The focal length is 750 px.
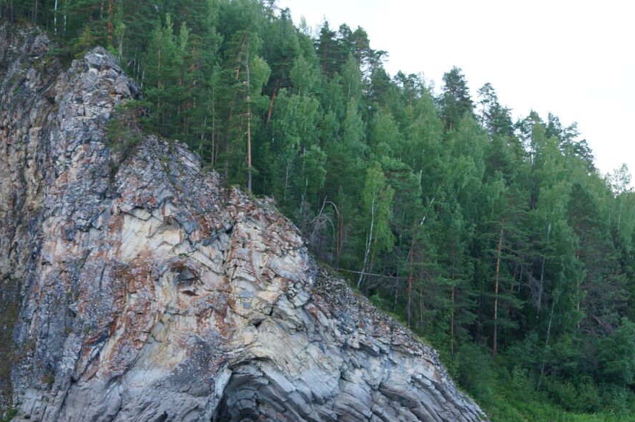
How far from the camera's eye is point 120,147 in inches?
2200

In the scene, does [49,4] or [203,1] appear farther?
[203,1]

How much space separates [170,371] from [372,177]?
25811 mm

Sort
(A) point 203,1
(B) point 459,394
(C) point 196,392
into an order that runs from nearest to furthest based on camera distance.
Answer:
(C) point 196,392, (B) point 459,394, (A) point 203,1

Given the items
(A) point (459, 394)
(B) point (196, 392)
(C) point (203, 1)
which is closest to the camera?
(B) point (196, 392)

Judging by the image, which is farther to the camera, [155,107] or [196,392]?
[155,107]

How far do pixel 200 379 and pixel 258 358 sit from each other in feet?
13.4

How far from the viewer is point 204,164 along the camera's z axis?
57.0m

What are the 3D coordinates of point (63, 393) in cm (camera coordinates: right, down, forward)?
(-1624, 1179, 4914)

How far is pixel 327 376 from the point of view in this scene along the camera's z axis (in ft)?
174

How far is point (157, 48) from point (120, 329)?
86.9 ft

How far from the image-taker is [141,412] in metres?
48.6

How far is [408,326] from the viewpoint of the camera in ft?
203

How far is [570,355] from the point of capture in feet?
243

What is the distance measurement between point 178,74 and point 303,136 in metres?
14.2

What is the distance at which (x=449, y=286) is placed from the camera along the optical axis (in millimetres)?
67371

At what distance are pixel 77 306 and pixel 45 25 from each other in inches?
1108

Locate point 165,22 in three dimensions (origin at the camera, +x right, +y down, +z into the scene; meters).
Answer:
(-14.41, -17.95, 76.01)

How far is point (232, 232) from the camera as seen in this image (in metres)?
54.5

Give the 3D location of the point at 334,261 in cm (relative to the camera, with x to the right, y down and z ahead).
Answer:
(156, 447, 6520)

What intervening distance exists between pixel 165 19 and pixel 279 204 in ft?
88.4

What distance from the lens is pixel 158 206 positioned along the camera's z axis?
5323 centimetres

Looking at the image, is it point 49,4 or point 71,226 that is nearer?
point 71,226
